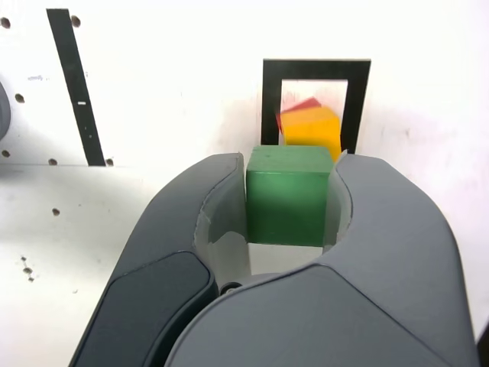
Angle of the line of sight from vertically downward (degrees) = 27 deg
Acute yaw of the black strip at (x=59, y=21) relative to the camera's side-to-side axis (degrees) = 89 deg
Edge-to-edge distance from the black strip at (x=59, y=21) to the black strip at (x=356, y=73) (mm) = 170 millimeters
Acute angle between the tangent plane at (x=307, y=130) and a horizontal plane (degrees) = 9 deg
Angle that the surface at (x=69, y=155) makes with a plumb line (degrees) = 90 deg
